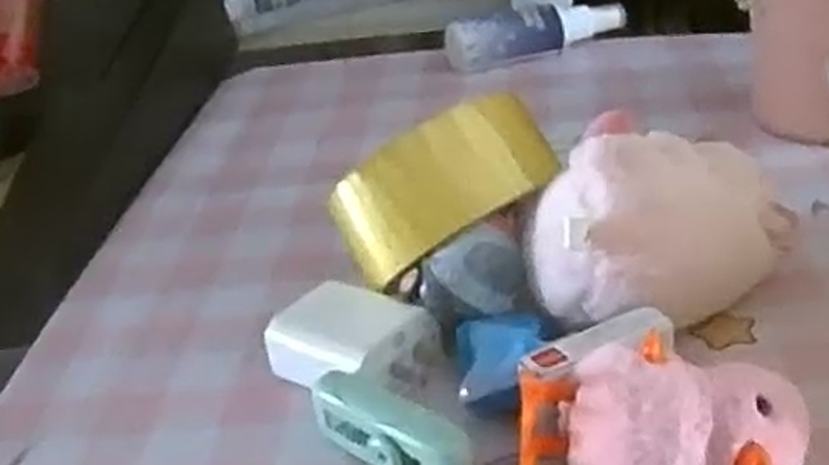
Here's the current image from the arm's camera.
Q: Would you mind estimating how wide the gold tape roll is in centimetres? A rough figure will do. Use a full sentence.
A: In reality, the gold tape roll is 4cm wide.
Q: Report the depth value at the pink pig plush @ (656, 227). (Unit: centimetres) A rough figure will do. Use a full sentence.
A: The pink pig plush @ (656, 227) lies at roughly 39cm from the camera.
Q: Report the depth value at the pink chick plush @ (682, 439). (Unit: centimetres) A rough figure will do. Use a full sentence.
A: Along the camera's viewing axis, the pink chick plush @ (682, 439) is 33cm out.
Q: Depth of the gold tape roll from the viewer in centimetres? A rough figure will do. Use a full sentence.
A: The gold tape roll sits 42cm from the camera.
